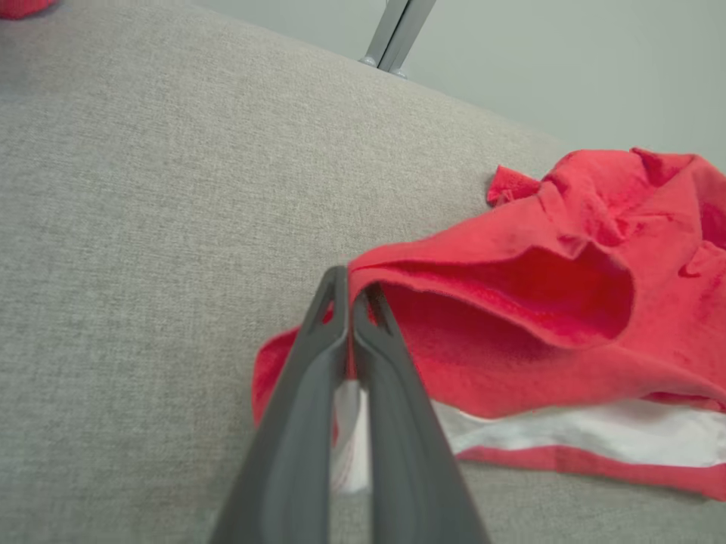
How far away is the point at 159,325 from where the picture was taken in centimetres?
13.0

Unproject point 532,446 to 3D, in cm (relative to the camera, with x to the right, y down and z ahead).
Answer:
(7.5, 7.8, 16.9)

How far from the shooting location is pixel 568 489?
17.4 centimetres

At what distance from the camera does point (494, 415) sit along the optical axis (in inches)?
5.98

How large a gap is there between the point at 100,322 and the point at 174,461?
54mm

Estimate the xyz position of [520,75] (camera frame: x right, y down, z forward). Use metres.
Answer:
(0.315, -0.394, 0.738)

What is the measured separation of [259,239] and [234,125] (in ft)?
0.262

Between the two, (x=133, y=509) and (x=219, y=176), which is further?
(x=219, y=176)

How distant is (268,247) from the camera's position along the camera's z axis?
0.167 m

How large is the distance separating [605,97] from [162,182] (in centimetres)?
94.6

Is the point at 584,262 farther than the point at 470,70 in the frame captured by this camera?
No

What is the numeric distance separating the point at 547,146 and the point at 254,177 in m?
0.349

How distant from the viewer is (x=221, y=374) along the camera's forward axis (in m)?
0.131

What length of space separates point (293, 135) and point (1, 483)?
19.8 cm

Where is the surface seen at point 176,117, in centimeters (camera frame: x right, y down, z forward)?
(-9.9, -8.2, 18.6)

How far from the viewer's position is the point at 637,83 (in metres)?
0.780

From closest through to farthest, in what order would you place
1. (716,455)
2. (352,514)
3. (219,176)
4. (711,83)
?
(352,514), (219,176), (716,455), (711,83)

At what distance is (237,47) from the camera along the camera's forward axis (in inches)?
10.05

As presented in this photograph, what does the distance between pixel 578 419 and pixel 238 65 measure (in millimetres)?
285

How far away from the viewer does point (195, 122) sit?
19.0 centimetres

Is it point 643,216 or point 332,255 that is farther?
point 643,216

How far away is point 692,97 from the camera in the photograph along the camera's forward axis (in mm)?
818

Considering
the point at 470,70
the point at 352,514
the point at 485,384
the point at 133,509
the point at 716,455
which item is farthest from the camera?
the point at 470,70
